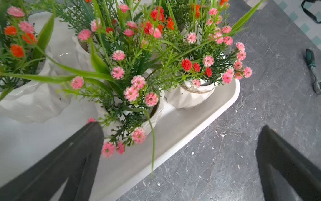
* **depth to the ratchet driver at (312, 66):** 444 mm
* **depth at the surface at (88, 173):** 87 mm
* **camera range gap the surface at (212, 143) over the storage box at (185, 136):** 79 mm
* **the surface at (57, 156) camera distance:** 67 mm
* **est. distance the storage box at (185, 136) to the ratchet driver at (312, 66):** 507 mm
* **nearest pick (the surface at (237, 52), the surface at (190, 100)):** the surface at (237, 52)
